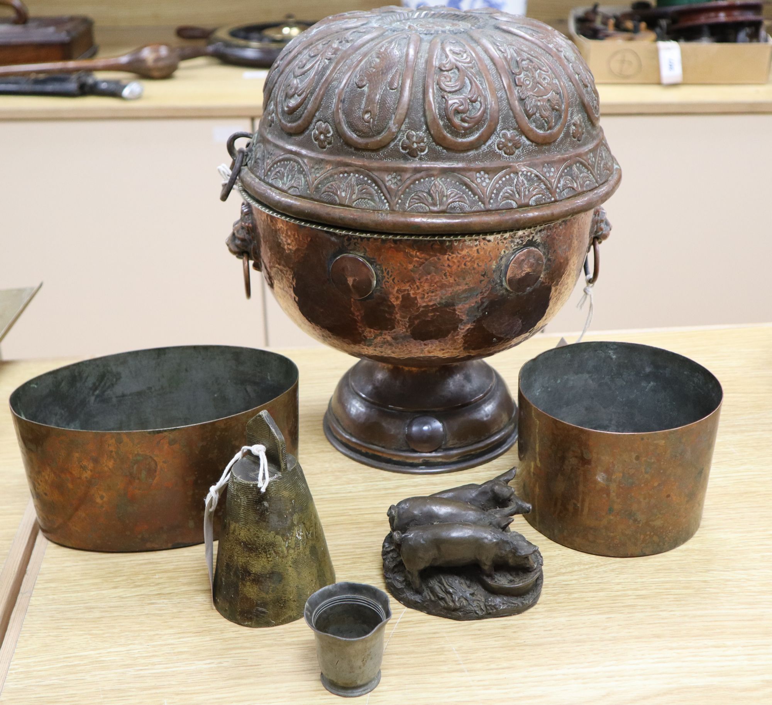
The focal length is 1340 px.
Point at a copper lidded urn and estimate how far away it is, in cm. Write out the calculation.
Pixel: (424, 215)
Endpoints: (404, 470), (435, 10)
Apparent size = sqrt((435 - 404)**2 + (470 - 10)**2) = 461 px
Physical size ~ 43.2 cm
Depth = focal length * physical size / apparent size = 1340 * 43.2 / 461 = 125.6 cm
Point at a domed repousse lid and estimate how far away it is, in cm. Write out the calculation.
Pixel: (431, 124)
Endpoints: (261, 124), (601, 130)
Apparent size = sqrt((601 - 261)**2 + (130 - 124)**2) = 340 px
Physical size ~ 31.2 cm
Depth = focal length * physical size / apparent size = 1340 * 31.2 / 340 = 123.0 cm
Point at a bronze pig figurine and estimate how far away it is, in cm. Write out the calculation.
Pixel: (461, 548)
Endpoints: (395, 544), (535, 548)
Apparent size = sqrt((535 - 395)**2 + (548 - 544)**2) = 140 px
Physical size ~ 12.4 cm
Depth = focal length * physical size / apparent size = 1340 * 12.4 / 140 = 118.7 cm
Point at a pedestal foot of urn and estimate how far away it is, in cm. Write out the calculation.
Pixel: (421, 416)
Endpoints: (324, 416), (515, 416)
Apparent size = 515 - 324 = 191 px
Physical size ~ 20.4 cm
Depth = focal length * physical size / apparent size = 1340 * 20.4 / 191 = 143.1 cm
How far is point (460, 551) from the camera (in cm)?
117.5
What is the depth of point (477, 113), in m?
1.207
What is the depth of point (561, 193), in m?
1.251
